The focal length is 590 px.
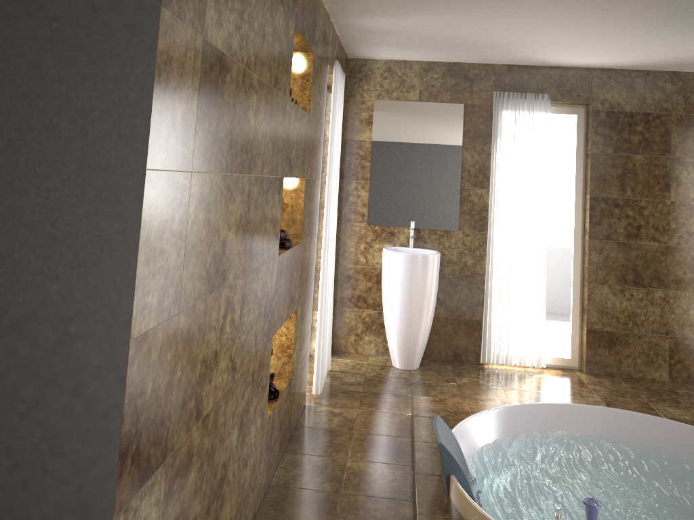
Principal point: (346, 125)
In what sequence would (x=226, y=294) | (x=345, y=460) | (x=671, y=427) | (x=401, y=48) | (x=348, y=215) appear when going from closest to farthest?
(x=226, y=294)
(x=345, y=460)
(x=671, y=427)
(x=401, y=48)
(x=348, y=215)

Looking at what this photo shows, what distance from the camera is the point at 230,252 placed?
74.7 inches

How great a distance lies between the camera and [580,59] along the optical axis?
467cm

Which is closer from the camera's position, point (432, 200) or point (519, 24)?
point (519, 24)

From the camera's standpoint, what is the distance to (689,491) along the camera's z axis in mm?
2751

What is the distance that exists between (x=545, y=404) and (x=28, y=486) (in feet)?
9.78

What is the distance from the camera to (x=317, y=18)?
338cm

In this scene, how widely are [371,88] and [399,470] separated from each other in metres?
2.98

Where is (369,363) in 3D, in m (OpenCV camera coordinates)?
(0.18, 1.88, 4.62)

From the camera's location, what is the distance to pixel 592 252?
4.78 m

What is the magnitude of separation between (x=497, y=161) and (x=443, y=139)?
0.48 meters

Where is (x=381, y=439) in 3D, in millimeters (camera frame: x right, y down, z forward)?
(191, 1758, 3272)

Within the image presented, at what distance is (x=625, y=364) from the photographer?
4.67 m

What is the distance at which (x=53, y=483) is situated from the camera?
3.95 feet

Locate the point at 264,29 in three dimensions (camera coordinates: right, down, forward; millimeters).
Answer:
(-308, -359, 2190)

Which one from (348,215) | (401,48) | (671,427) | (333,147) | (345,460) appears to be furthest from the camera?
(348,215)

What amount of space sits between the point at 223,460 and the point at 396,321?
2.69m

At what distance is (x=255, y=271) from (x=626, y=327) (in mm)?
3728

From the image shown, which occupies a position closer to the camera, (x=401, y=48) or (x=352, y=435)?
(x=352, y=435)

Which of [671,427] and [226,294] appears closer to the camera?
[226,294]

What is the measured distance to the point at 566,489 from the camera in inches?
106

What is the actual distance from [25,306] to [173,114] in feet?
1.69

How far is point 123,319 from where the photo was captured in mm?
1225
